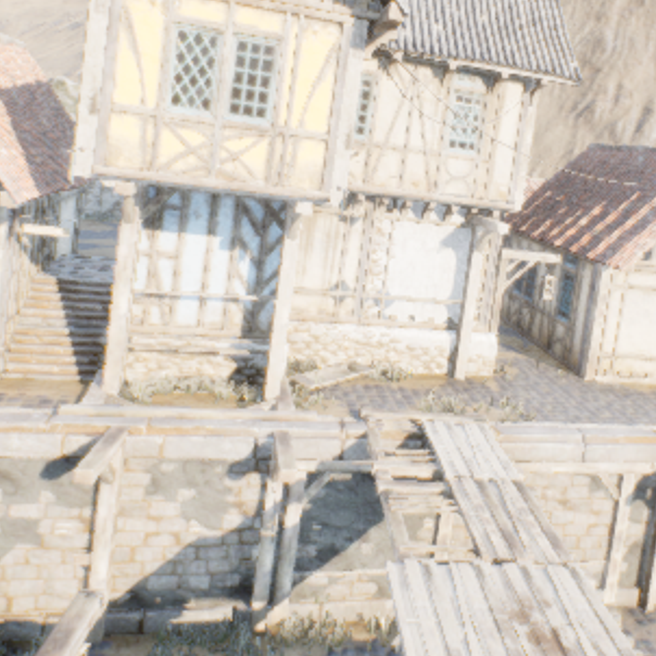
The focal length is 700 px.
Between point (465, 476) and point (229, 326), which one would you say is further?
point (229, 326)

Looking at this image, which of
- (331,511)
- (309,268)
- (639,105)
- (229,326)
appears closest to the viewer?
(331,511)

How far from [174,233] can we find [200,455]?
400cm

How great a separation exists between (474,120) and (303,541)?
8869 mm

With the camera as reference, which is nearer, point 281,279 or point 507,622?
point 507,622

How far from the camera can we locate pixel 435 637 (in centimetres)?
751

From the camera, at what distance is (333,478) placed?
1271 cm

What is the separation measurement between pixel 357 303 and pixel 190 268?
13.0ft

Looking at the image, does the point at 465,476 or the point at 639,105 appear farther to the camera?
the point at 639,105

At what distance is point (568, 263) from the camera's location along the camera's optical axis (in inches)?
702

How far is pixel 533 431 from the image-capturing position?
1316cm

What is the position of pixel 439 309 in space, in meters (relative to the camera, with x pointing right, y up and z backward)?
(2.63, 0.49, -16.06)

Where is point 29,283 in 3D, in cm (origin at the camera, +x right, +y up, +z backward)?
(-577, 103, -1473)

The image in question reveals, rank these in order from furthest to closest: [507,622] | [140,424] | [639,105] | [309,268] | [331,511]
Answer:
[639,105] > [309,268] > [331,511] > [140,424] > [507,622]

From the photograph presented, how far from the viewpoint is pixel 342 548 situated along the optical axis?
1310cm

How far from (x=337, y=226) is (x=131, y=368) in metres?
4.94

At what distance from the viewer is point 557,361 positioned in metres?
18.2

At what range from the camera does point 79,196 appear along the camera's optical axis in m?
18.1

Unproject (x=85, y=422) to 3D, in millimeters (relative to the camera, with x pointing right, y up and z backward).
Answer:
(-3649, -1320, -11880)

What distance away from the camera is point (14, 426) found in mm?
11692

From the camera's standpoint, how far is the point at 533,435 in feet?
42.8

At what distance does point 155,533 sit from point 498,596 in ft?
20.8

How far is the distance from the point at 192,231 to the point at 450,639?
8.48 m
